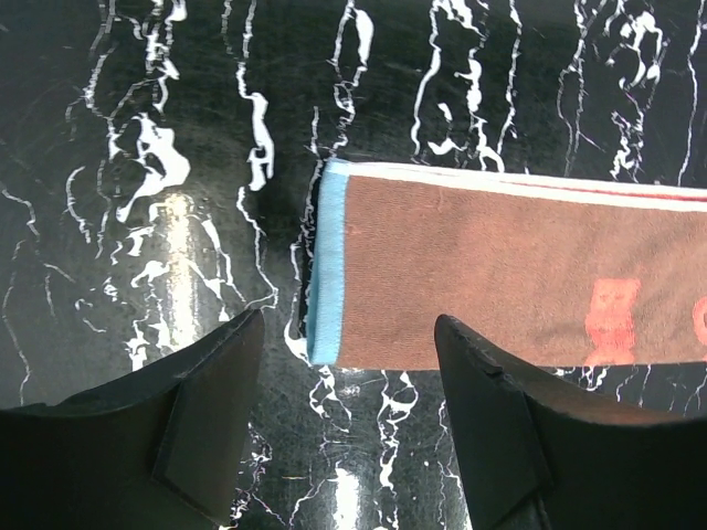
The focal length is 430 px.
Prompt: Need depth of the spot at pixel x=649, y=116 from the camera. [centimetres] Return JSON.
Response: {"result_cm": 28.4}

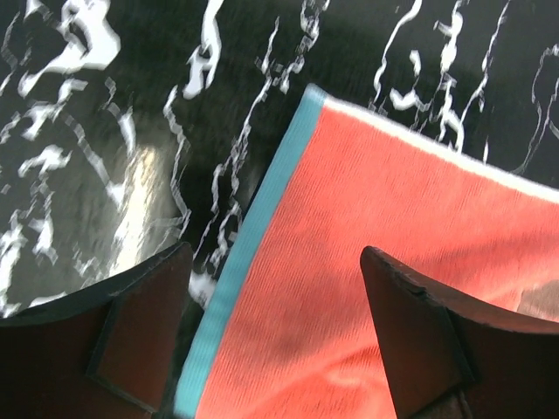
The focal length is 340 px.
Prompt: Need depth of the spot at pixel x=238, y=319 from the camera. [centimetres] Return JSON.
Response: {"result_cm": 18.3}

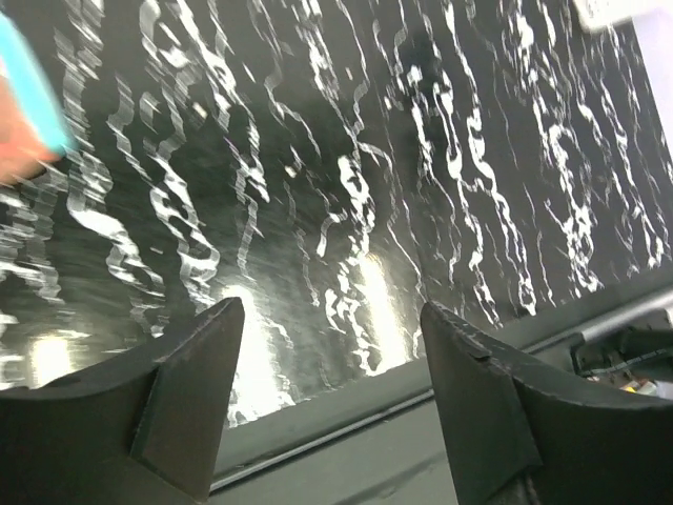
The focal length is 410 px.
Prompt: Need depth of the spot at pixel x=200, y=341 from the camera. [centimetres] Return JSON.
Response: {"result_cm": 10.0}

